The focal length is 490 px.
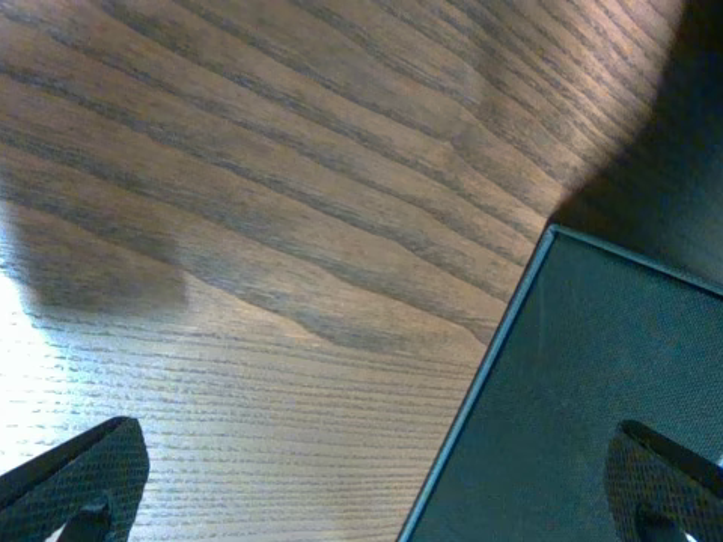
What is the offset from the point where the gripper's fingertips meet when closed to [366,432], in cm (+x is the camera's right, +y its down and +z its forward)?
(0.1, 2.5, 8.1)

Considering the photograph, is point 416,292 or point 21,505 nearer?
point 21,505

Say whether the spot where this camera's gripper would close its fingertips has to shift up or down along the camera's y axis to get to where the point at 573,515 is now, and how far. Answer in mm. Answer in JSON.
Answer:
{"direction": "down", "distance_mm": 42}

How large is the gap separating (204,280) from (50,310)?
3.5cm

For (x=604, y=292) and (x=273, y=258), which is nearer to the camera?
(x=273, y=258)

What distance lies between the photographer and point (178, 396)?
0.454ft

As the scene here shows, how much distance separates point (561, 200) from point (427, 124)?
6.6 cm

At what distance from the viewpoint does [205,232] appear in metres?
0.124

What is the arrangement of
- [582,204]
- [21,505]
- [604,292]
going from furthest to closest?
[582,204] → [604,292] → [21,505]

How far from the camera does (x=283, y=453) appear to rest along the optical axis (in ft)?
0.535

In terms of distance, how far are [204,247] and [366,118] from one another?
5.5 centimetres

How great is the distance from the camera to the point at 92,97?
103mm

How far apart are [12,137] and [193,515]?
12.1 centimetres

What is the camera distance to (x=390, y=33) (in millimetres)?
126

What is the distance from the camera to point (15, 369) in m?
0.117

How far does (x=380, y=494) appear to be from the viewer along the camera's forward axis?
0.633 feet

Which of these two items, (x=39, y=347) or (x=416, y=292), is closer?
(x=39, y=347)

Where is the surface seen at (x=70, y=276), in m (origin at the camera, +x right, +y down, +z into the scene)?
(-0.068, 0.001, 0.114)

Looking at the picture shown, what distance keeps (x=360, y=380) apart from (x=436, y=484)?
6.9 centimetres

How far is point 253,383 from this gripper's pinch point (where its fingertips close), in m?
0.062

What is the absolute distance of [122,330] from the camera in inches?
4.89

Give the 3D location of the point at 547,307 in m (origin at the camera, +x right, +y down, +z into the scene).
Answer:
(0.066, 0.013, 0.172)

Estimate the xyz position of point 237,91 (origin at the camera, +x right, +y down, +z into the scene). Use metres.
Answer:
(-0.029, -0.042, 0.115)

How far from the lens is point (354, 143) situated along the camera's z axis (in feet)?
0.435

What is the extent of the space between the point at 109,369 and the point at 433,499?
0.138 metres

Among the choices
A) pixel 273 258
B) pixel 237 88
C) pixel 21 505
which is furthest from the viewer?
pixel 273 258

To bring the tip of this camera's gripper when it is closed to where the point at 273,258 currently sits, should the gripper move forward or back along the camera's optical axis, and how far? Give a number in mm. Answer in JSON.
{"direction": "forward", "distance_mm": 40}
